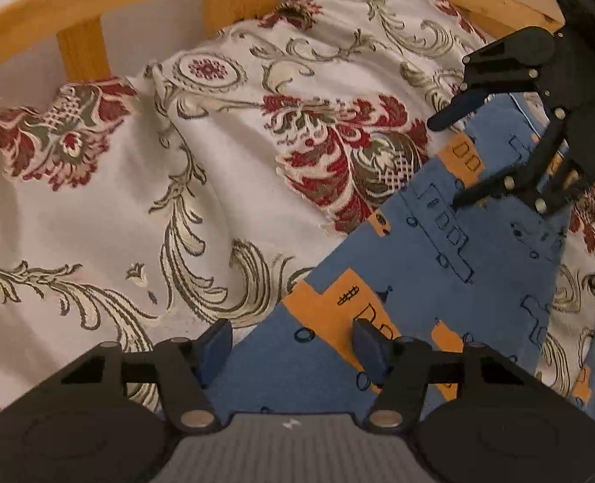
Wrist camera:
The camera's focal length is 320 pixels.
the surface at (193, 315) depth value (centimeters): 18
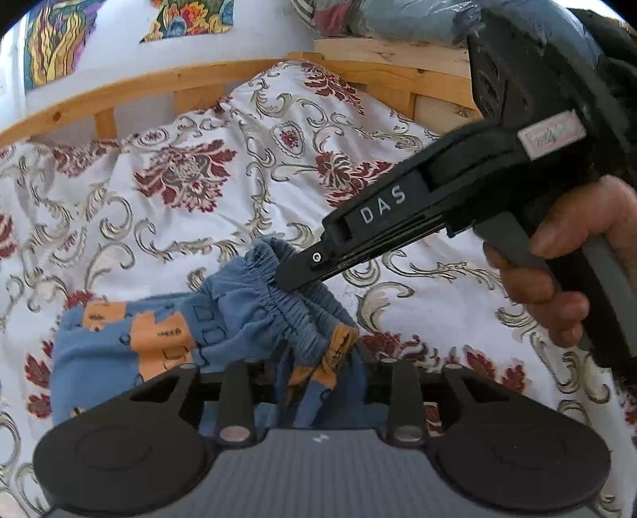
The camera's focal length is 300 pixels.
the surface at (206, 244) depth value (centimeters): 32
